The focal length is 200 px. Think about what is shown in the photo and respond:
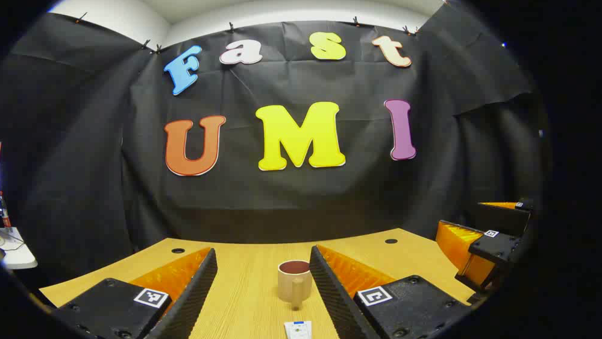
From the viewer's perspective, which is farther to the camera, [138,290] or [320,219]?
[320,219]

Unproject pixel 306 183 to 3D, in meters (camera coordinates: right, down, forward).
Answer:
(0.022, 0.059, 0.739)

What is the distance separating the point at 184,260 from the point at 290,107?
0.761 m

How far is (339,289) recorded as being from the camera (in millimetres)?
81

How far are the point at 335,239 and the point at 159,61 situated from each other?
1.372 meters

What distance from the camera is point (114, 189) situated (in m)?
0.521

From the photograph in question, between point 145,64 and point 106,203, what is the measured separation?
87.9 centimetres

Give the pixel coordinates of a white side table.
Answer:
(12, 248)

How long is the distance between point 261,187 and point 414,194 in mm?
660

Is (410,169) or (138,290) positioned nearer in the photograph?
(138,290)

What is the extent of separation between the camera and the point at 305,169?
745mm

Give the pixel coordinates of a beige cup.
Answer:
[294,284]

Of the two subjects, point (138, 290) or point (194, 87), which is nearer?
point (138, 290)

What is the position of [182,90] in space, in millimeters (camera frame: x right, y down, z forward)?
(-544, -439, 723)

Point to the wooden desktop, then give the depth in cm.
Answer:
(244,312), 27.1 cm

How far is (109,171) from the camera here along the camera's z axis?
507mm

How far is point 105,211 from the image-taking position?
458 millimetres

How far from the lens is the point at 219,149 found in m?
0.718

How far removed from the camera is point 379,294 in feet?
0.223

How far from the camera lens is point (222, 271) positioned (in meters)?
0.449
